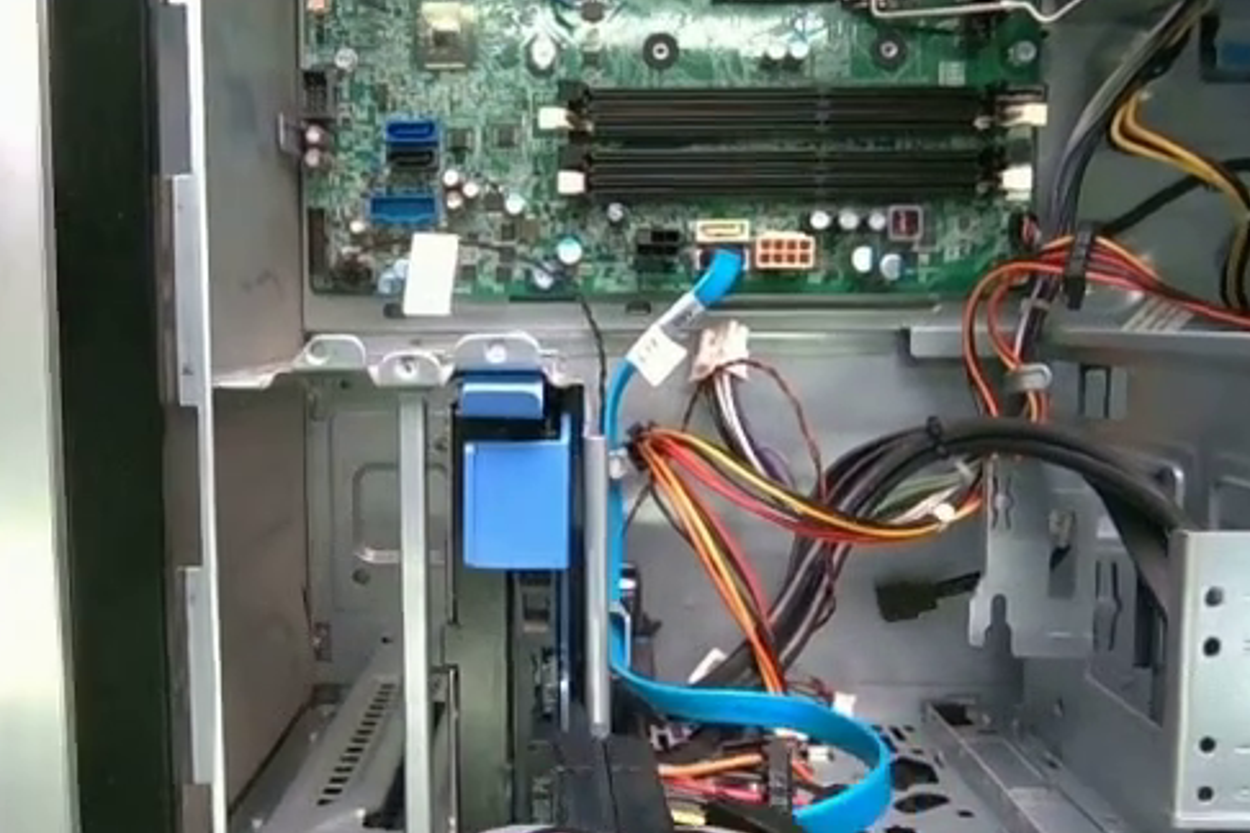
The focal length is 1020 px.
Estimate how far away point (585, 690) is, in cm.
22.2
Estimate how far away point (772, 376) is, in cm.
35.3
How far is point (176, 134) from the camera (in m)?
0.194
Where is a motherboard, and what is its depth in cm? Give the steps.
Location: (597, 57)
Edges: (307, 28), (1040, 28)
Span in the image = 1040 - 307 = 733 px
Actual span ≈ 24.3 cm
Distance from the camera = focal length * actual span / span in the image = 1020 * 24.3 / 733 = 33.8 cm
